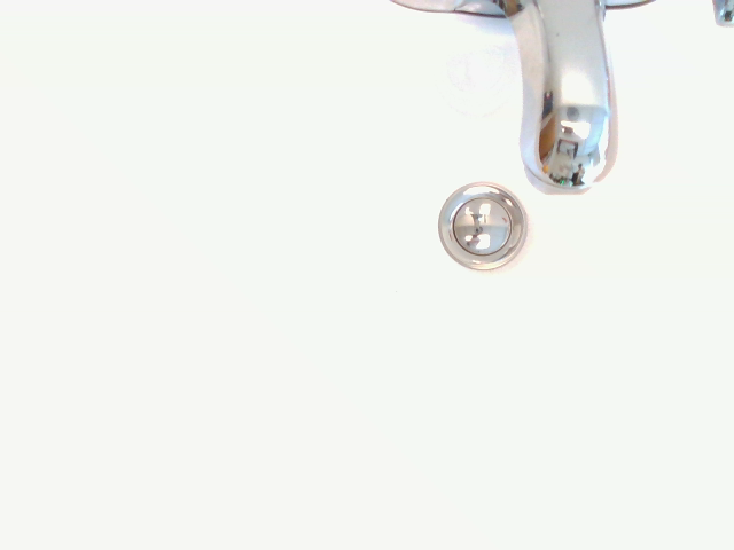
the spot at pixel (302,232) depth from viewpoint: 47 cm.
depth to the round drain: 46 cm.
